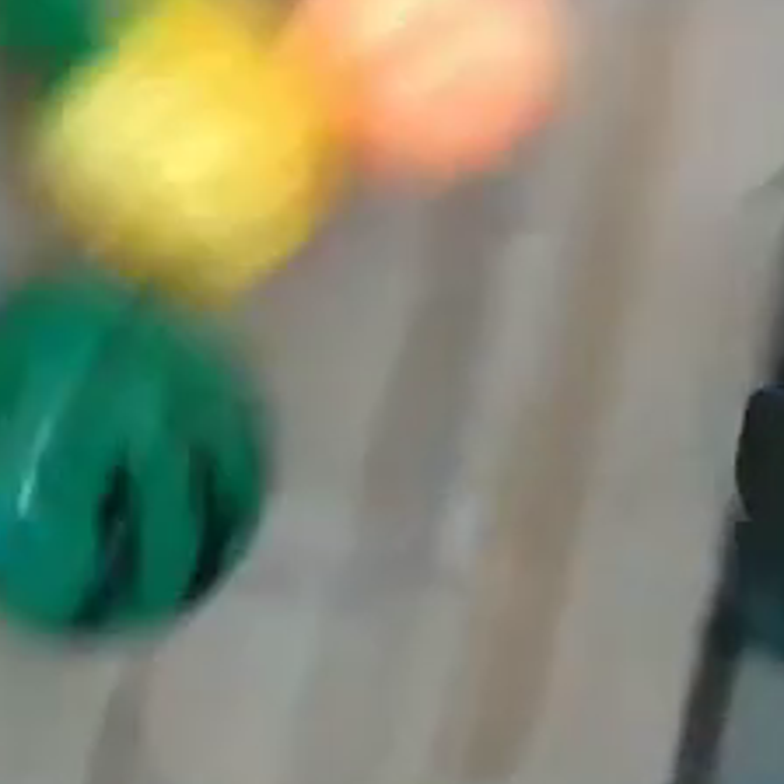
- Tell me the distance from the viewpoint to the small toy watermelon at (103, 456). No need to be exact.
- around 0.19 m
- Could you tell me the width of the yellow toy pineapple at (187, 162)? No need to be exact.
- around 0.05 m
- Camera distance of the yellow toy pineapple at (187, 162)? No need to be exact.
- around 0.20 m
- depth of the orange pumpkin
No need to be exact.
- around 0.21 m
